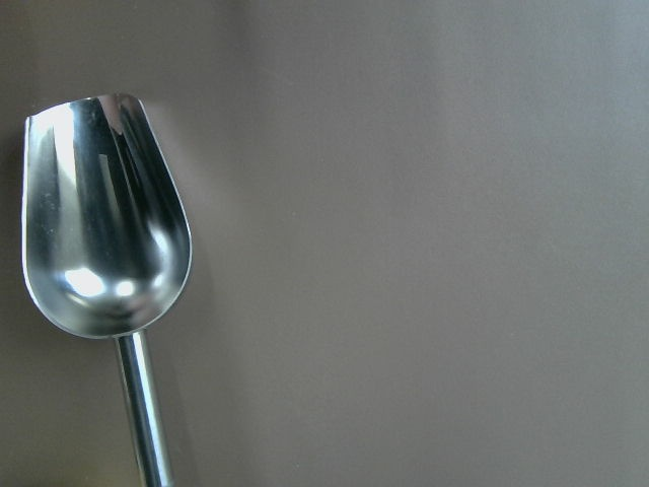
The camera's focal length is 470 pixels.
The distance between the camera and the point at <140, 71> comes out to 0.29 meters.
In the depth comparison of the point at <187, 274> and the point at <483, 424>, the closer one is the point at <187, 274>.
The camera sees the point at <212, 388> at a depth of 0.32 meters.
